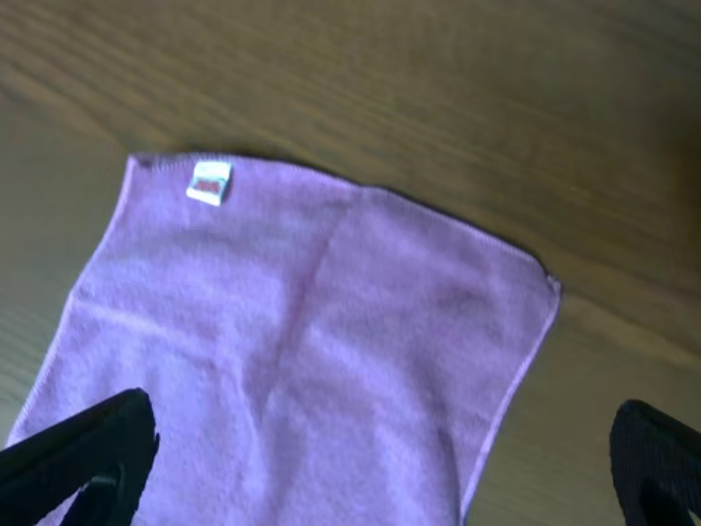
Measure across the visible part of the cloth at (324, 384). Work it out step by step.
Actual span ≈ 28.4 cm
Endpoints: (77, 279), (487, 454)
Span in pixels = √((487 - 77)² + (454 - 279)²) = 446 px
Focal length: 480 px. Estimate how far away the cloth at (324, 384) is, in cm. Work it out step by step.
Distance = focal length · actual span / span in pixels = 480 · 28.4 / 446 = 30.6 cm
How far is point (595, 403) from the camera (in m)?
0.296
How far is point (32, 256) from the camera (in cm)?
30.9
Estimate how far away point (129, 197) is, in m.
0.310
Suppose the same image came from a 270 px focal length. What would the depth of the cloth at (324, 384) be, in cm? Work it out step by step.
Distance = focal length · actual span / span in pixels = 270 · 28.4 / 446 = 17.2 cm
